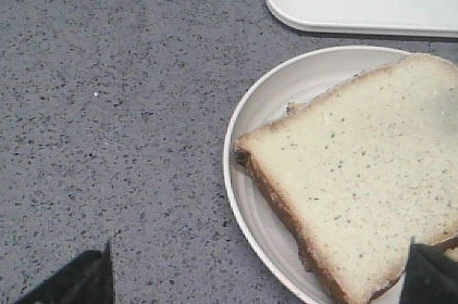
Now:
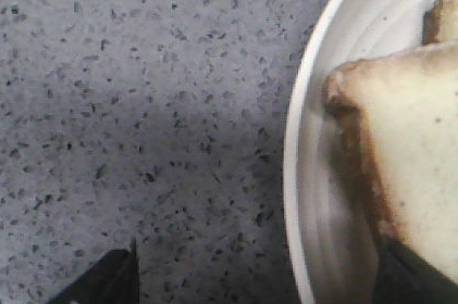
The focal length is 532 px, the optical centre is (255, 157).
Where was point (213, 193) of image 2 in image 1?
[199, 216]
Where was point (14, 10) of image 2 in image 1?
[90, 158]
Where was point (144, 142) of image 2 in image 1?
[161, 201]
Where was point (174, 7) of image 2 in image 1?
[163, 141]
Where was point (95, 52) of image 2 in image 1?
[130, 168]
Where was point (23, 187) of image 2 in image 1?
[108, 230]
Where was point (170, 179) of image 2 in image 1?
[177, 215]
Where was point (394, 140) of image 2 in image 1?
[266, 159]
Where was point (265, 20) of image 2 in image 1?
[208, 138]
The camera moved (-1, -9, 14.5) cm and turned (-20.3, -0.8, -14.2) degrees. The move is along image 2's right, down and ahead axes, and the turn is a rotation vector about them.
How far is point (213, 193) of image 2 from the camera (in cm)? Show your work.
Match in image 1: (199, 216)
Lens distortion: small
Without the rotation = (199, 216) rotated by (20.3, 0.8, 14.2) degrees = (216, 11)
Shift in y = 11 - 193 = -182 px
Pixels from centre = 11 - 157 = -146 px
Depth = (focal length · move down - pixels from centre · move ahead) / shift = (532 · (-9) - (-146) · 14.5) / (-182) = (-4788 - (-2117)) / (-182) = -2671 / (-182) = 14.7 cm
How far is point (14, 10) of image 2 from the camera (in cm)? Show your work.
Match in image 1: (90, 158)
Lens distortion: small
Without the rotation = (90, 158) rotated by (20.3, 0.8, 14.2) degrees = (115, -81)
Shift in x = 115 - 14 = 101 px
Pixels from centre = 115 - 255 = -140 px
Depth = (focal length · move right - pixels from centre · move ahead) / shift = (532 · (-1) - (-140) · 14.5) / 101 = (-532 - (-2030)) / 101 = 1498 / 101 = 14.8 cm
